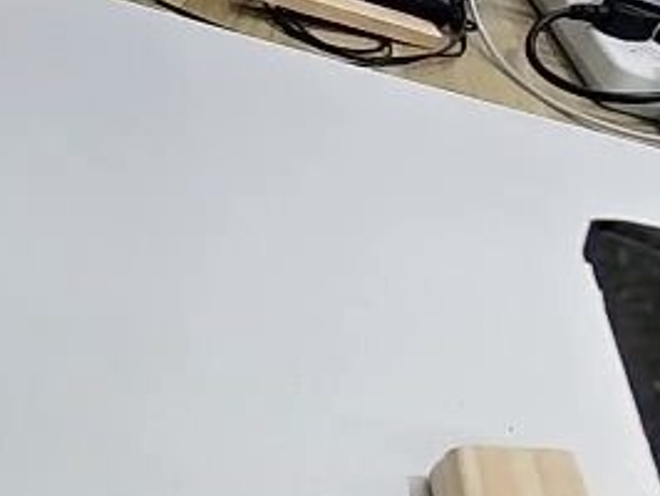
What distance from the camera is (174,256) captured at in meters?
0.26

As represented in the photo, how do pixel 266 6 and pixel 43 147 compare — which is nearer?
pixel 43 147

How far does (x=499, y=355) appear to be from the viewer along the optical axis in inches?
10.52

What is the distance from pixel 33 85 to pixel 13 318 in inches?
5.48

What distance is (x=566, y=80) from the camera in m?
0.49

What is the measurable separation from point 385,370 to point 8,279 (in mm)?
124

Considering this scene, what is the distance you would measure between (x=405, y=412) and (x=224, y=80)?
20.2cm

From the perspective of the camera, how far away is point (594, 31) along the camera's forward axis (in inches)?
20.20

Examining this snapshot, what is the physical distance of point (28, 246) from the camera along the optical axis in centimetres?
24.2

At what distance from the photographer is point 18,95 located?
1.010 ft

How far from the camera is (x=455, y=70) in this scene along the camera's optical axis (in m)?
0.47

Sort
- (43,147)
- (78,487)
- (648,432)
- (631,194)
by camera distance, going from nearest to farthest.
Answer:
(648,432), (78,487), (43,147), (631,194)

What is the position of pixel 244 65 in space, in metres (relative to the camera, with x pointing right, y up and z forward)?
(-0.045, 0.095, 0.385)

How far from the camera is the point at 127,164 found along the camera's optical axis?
0.29 meters

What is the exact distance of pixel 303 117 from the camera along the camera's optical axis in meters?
0.36

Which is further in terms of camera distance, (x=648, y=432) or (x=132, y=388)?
(x=132, y=388)

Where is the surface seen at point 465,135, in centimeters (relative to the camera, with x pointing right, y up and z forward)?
(6.9, 5.8, 39.0)

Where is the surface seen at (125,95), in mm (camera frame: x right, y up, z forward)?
(-93, 69, 330)

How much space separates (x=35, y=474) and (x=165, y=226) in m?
0.11

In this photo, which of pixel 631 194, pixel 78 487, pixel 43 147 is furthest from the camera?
pixel 631 194

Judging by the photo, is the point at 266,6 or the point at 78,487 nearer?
the point at 78,487

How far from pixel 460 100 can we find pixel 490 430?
0.23 m

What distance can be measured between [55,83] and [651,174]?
30.5cm
